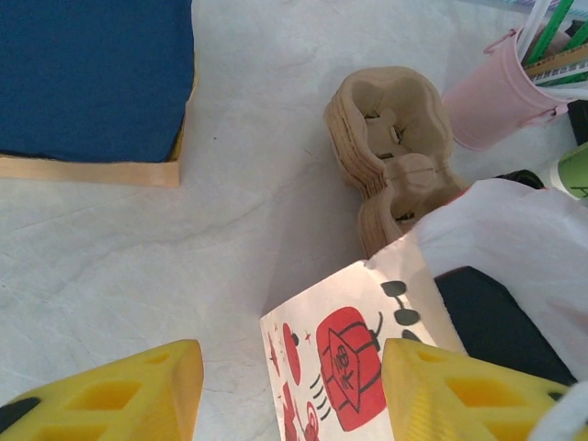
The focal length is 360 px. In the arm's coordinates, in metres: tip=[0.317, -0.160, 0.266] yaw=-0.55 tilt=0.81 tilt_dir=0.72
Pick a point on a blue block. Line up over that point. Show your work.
Blue block: at (93, 74)
Spot straight below the gripper: (208, 344)
Gap right in the image ≈ -0.116 m
Gap up in the image ≈ 0.226 m
Image right, in the arm's axes = (cos(yaw), sin(yaw)) = (cos(-0.55), sin(-0.55)) = (0.853, -0.523)
Image up, in the arm's axes = (-sin(yaw), cos(yaw)) = (0.523, 0.853)
Move = gap right · image right + gap up · image up = -0.116 · (0.853, -0.523) + 0.226 · (0.523, 0.853) = (0.019, 0.253) m
New position = tip + move = (0.317, -0.160) + (0.019, 0.253) = (0.336, 0.093) m
Length of the move = √(0.019² + 0.253²) = 0.254 m
Lined up before moving (within 0.02 m)? 0.254 ≥ 0.02, so no
